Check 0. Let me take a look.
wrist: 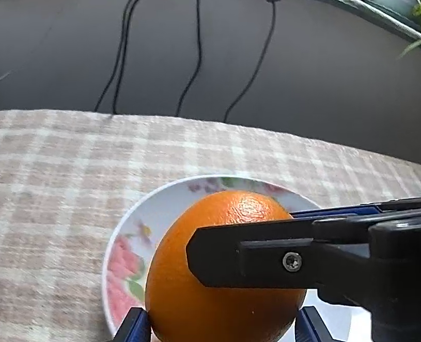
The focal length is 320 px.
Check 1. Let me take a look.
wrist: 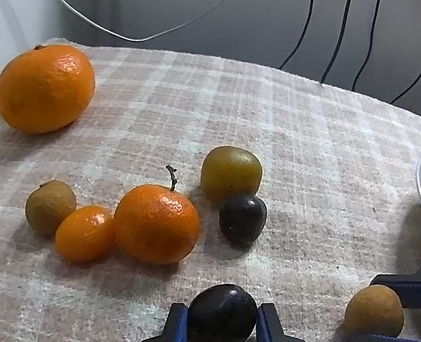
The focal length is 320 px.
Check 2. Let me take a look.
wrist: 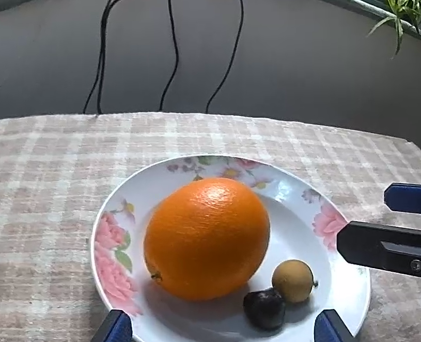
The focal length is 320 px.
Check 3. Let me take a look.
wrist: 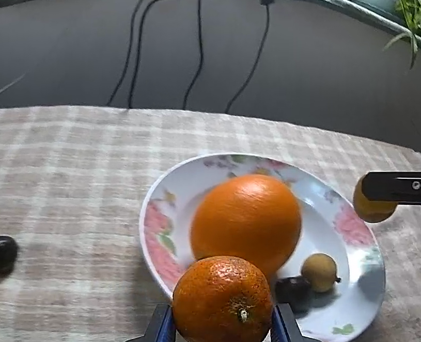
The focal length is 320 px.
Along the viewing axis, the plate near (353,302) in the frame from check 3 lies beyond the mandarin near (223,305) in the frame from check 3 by 9 centimetres.
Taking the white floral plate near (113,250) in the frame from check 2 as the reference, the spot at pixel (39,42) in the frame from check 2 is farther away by 23 centimetres.
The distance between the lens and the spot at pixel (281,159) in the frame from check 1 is 21 centimetres.
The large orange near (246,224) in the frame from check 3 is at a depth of 17 centimetres.
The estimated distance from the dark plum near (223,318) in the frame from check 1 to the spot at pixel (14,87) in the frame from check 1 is 18 centimetres.
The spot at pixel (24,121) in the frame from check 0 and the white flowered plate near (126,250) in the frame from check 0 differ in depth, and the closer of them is the white flowered plate near (126,250) in the frame from check 0.
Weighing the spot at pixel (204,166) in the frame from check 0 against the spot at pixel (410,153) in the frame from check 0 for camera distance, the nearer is the spot at pixel (204,166) in the frame from check 0.
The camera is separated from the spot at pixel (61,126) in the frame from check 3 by 32 centimetres.
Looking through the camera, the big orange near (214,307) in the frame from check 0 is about 10 centimetres away.
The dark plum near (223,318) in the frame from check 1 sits 10 centimetres from the camera.
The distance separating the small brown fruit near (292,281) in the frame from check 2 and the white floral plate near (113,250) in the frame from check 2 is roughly 11 centimetres.
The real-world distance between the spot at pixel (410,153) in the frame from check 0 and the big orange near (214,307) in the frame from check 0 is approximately 67 centimetres.
